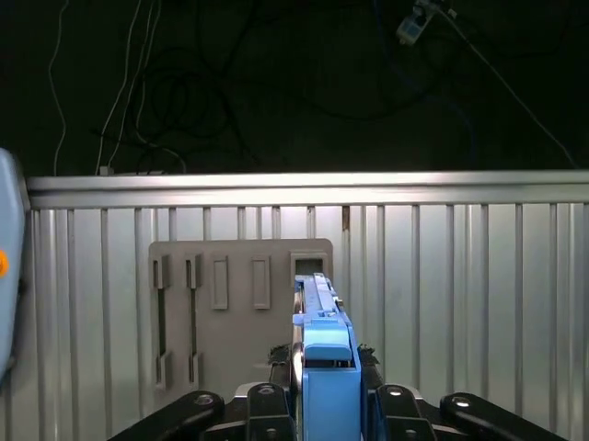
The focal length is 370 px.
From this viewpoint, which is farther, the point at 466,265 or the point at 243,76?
the point at 243,76

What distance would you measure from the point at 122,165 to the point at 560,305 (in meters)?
1.271

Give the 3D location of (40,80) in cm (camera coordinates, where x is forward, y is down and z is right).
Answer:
(126.9, -51.0, -89.7)

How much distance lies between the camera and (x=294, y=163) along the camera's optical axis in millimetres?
1241

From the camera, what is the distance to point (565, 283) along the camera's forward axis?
41.7 cm

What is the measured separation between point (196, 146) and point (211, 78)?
0.238 m

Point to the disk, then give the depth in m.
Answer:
(317, 313), 0.173 m

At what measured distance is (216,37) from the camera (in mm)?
1236

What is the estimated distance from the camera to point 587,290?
0.417 meters

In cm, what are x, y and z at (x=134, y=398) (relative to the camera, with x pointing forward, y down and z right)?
(42.2, 20.3, -18.7)

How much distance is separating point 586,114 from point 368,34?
0.796m

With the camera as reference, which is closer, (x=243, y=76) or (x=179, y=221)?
(x=179, y=221)

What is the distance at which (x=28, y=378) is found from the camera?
1.386 feet

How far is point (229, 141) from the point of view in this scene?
1.244 metres

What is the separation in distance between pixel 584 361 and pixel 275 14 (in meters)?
1.254

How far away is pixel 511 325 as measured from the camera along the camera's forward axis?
0.418 m

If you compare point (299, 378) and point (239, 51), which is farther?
point (239, 51)

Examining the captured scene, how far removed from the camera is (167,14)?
4.076ft
